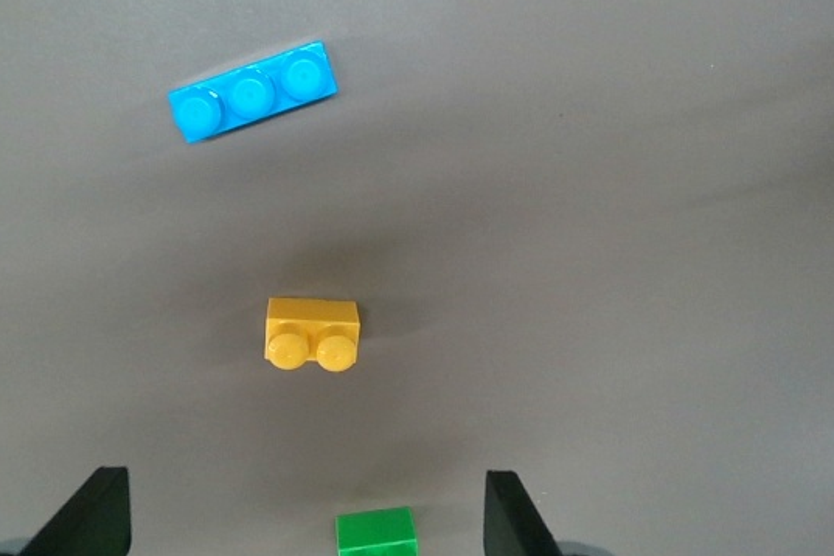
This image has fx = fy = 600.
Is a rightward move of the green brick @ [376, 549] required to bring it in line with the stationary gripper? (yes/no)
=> No
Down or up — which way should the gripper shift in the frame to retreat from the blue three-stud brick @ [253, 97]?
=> Down
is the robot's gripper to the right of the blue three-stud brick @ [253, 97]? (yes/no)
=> Yes
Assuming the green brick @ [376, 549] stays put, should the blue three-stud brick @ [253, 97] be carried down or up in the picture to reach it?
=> Down
